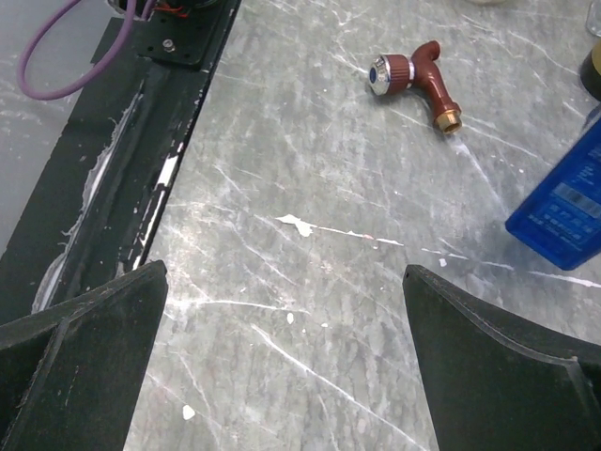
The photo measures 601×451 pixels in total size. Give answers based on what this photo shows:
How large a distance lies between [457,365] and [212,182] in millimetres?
316

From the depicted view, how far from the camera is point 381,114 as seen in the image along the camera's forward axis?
413 mm

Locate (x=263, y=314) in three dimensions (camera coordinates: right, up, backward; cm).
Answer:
(-3.1, -7.4, -34.1)

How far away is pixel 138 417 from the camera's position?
0.311 meters

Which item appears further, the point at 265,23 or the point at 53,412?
the point at 265,23

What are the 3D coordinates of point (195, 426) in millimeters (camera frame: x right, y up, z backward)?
(-80, -153, -309)

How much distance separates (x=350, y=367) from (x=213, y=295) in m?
0.128

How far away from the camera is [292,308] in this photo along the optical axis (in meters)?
0.342

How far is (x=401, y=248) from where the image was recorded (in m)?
0.363

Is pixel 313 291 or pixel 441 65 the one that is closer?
pixel 313 291

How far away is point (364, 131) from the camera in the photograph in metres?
0.406

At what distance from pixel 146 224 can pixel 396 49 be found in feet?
1.048

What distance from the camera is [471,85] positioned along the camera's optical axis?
0.430 metres

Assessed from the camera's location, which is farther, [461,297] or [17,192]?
[17,192]

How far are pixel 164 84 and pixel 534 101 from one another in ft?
1.265

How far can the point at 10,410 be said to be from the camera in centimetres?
7.0

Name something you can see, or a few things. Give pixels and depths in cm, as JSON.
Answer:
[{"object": "brown nozzle", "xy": [430, 79], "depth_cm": 39.8}]

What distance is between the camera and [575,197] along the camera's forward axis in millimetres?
259
